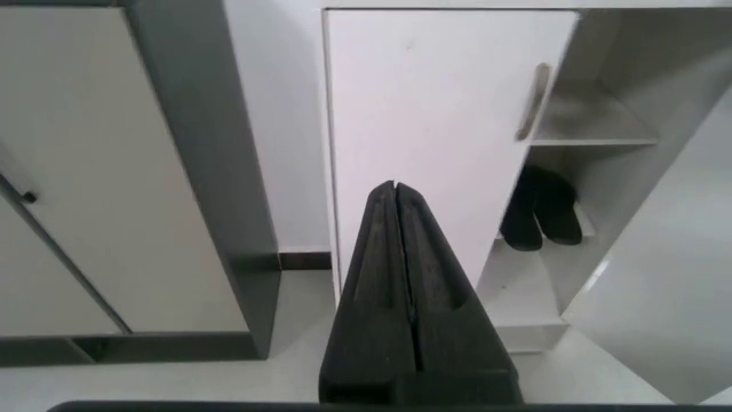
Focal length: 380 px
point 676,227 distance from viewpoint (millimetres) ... 517
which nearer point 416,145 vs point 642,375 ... point 416,145
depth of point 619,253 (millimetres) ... 593
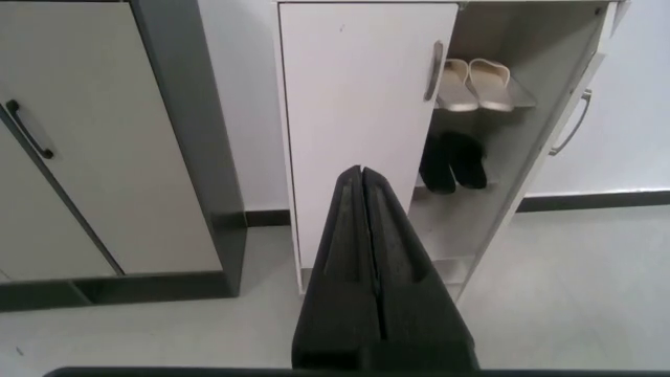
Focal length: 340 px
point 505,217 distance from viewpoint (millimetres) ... 733
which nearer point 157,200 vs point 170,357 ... point 157,200
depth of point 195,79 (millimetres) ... 620
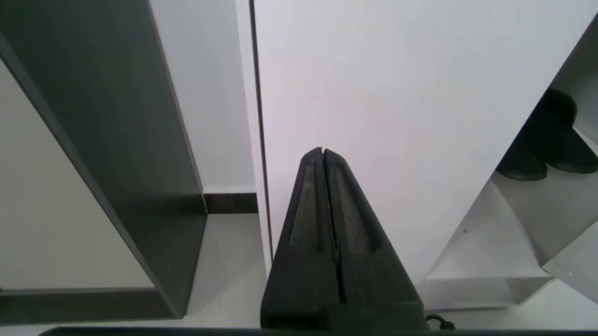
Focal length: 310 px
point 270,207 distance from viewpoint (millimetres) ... 340
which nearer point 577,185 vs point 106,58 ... point 106,58
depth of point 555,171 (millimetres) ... 476
